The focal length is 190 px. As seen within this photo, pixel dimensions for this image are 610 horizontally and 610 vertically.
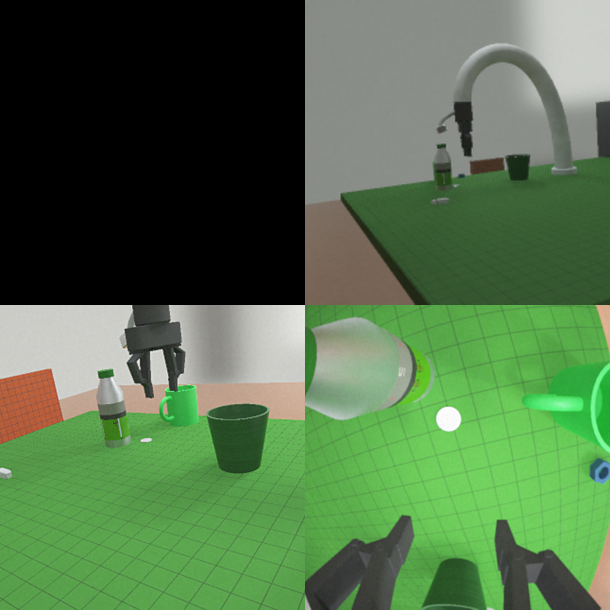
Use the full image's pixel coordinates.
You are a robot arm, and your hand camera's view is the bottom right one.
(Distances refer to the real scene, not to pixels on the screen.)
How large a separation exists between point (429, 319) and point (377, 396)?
0.127 meters

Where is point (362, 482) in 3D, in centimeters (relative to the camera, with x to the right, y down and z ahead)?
(-12.0, 3.1, 21.8)

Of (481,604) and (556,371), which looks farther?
(481,604)

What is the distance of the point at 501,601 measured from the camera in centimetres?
29.2

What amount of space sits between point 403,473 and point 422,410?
0.245 feet

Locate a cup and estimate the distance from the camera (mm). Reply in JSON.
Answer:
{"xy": [455, 587], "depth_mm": 191}

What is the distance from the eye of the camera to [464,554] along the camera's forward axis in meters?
0.244

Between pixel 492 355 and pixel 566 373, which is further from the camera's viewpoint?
pixel 492 355

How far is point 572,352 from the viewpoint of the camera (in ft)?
0.474

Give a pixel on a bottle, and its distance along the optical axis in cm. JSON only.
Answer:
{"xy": [344, 368], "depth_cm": 5.7}

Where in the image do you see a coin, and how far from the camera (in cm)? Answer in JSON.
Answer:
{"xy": [448, 418], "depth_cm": 18.0}

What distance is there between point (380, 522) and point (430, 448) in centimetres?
13.5

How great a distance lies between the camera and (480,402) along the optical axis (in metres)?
0.173

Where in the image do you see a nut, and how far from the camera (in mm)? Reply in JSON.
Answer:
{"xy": [603, 473], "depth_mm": 179}

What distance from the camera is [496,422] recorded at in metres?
0.179

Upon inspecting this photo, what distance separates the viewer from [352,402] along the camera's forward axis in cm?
7.2

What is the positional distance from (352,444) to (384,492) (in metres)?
0.070

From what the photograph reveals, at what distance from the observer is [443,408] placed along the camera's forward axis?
0.177 metres

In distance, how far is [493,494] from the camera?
20.6 centimetres

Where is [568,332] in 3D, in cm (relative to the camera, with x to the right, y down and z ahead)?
(10.9, -12.7, 13.7)
